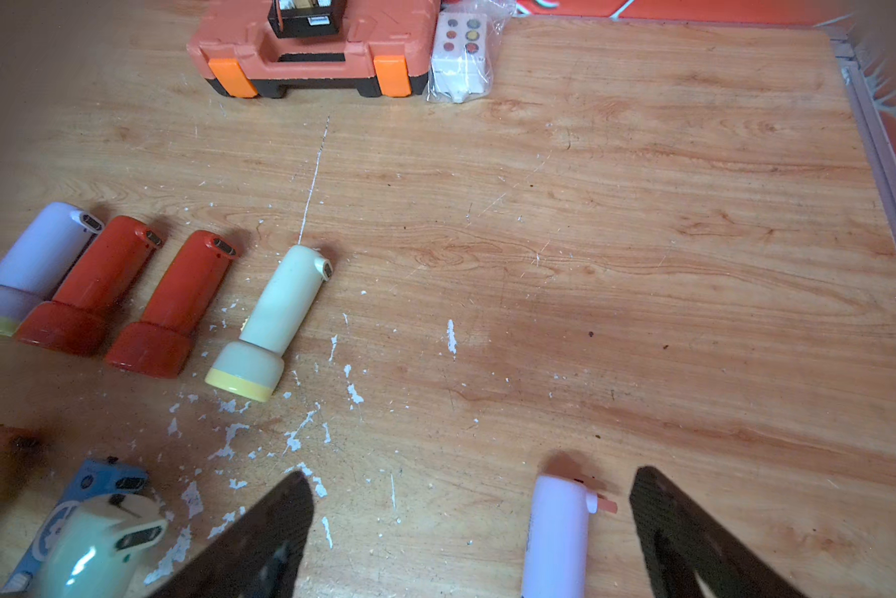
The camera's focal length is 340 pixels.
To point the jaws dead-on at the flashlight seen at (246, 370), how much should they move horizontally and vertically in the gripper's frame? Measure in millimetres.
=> In the tool frame, pointing the fingers straight at the flashlight seen at (246, 370) calls for a shift of 170 mm to the left and 71 mm down.
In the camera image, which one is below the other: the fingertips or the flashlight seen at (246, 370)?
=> The fingertips appear below the flashlight seen at (246, 370) in the camera image.
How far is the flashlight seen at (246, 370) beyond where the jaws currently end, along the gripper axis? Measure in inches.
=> In the gripper's forward direction, the gap from the tips to the flashlight seen at (246, 370) measures 5.4 in.
